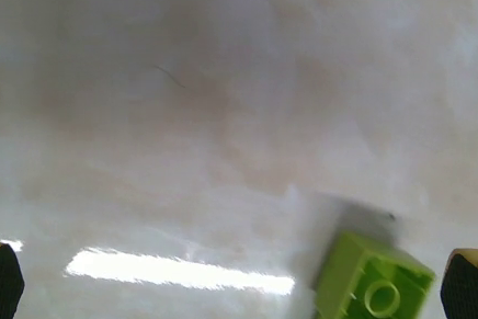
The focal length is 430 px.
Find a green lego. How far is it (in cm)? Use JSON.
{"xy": [373, 287], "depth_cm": 15.6}
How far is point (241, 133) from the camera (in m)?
0.161
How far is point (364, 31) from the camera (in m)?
0.166
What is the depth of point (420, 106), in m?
0.174
